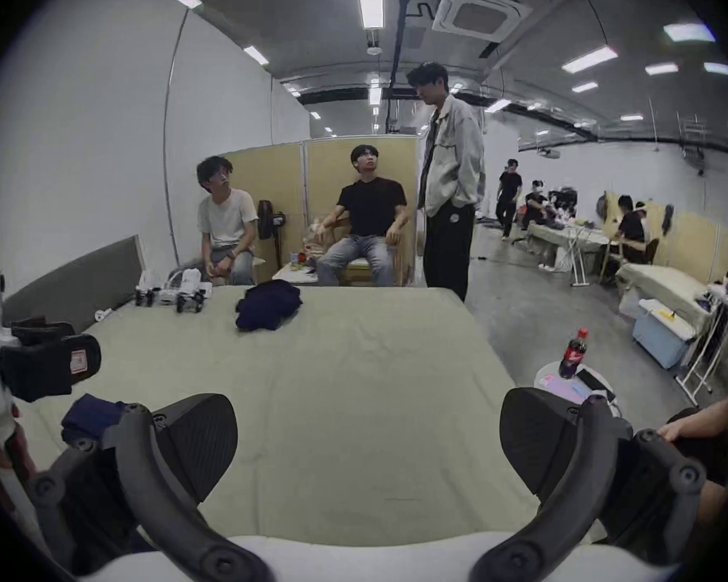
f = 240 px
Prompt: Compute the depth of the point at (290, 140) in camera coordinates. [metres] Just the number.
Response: 3.957

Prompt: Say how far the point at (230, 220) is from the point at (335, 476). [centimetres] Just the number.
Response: 163.1

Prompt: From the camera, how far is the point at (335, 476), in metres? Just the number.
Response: 0.359

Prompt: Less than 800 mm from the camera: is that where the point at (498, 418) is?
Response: yep

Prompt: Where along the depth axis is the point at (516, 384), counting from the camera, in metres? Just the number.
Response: 1.098

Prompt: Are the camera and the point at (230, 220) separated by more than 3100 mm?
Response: nope

